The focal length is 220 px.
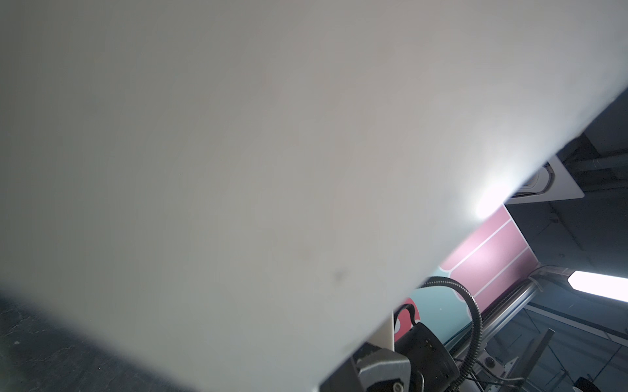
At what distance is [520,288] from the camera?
662mm

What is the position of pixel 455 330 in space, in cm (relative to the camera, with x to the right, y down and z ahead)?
(41.0, 39.0, 65.1)

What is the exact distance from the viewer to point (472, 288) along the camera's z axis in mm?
668

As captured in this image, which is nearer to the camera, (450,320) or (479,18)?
(479,18)

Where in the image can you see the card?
[237, 169]

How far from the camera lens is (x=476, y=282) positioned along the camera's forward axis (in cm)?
67.1

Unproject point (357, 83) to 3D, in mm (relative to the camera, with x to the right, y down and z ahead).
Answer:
(7, -17, 38)

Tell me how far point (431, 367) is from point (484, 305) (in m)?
0.609

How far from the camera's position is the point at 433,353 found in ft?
0.762

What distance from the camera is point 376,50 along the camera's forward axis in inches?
1.47

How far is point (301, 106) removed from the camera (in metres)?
0.036

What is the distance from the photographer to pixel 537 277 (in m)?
0.668

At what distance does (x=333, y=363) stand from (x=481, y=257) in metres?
0.816

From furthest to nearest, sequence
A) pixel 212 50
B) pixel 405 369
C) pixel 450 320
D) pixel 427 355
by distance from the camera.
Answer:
pixel 450 320 > pixel 427 355 > pixel 405 369 > pixel 212 50

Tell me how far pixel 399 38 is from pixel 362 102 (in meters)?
0.012

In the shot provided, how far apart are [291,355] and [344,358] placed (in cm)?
3.0

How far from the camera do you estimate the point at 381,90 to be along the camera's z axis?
39 millimetres

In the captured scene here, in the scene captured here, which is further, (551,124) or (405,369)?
(405,369)
